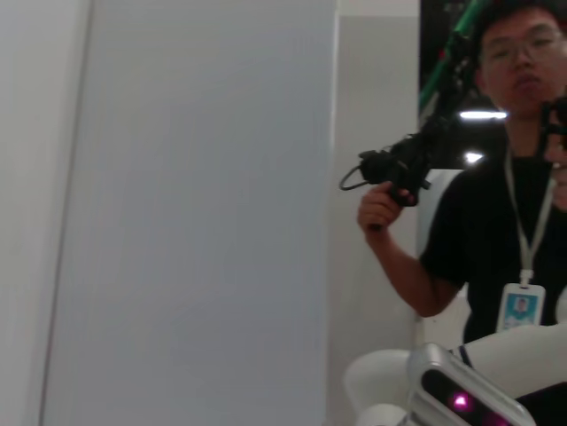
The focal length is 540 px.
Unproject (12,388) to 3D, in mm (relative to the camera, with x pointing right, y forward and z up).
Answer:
(-315, 650, -206)

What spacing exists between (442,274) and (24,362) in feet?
2.32

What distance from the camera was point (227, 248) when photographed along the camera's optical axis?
2.323 feet

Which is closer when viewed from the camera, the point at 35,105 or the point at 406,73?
the point at 35,105

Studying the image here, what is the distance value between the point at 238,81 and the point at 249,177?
0.13 meters

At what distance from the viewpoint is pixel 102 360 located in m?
0.70

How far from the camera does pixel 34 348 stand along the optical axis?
68.5 centimetres

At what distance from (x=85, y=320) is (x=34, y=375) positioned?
90mm

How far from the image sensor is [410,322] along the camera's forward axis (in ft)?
4.45

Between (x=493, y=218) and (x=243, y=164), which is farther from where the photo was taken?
(x=493, y=218)

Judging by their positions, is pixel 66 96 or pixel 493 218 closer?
pixel 66 96

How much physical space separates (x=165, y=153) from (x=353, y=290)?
2.680 ft

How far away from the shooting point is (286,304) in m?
0.70

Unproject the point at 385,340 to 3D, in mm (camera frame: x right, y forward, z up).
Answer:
(273, 1367, -315)

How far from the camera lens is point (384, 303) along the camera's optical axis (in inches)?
54.75

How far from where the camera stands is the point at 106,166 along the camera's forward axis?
2.368 feet

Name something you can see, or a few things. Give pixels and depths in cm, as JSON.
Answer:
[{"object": "person", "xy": [504, 221], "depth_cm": 88.6}, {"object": "pale wall panel", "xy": [195, 214], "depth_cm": 71.3}]

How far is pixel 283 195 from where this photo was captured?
0.71 meters
